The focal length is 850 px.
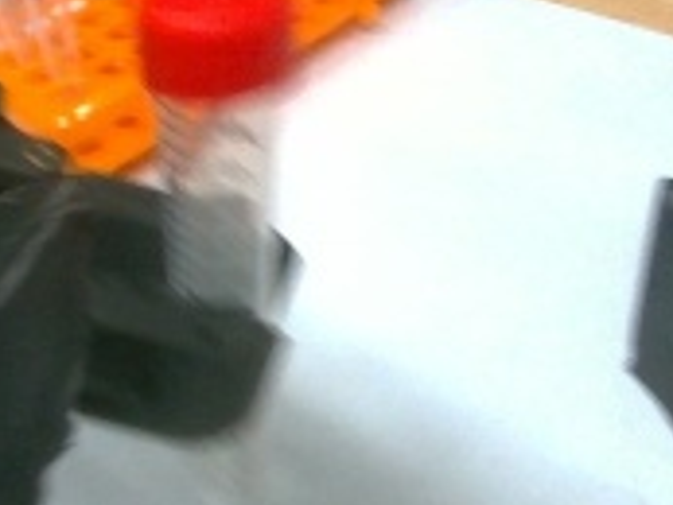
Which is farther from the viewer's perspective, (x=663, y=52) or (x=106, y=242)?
(x=663, y=52)

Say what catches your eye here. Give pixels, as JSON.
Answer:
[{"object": "tube", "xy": [219, 134]}]

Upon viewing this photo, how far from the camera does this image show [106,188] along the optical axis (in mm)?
142

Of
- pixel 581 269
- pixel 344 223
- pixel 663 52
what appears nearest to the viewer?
pixel 581 269

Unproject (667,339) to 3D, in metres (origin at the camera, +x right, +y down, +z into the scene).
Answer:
(0.035, 0.009, 0.093)

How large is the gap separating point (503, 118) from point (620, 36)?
92 mm

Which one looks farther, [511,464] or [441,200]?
[441,200]

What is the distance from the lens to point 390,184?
363 mm

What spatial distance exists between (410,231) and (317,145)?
7.0cm

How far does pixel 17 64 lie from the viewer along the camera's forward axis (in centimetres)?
35.9

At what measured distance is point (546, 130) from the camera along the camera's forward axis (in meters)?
0.382

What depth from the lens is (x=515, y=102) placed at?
399 millimetres

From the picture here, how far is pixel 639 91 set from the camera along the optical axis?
1.306ft

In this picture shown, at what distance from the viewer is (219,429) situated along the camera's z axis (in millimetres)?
131

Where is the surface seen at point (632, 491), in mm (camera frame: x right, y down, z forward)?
(87, 70, 261)

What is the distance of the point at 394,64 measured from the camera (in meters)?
0.428

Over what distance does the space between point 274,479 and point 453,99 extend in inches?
8.30

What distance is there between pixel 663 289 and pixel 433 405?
0.649ft
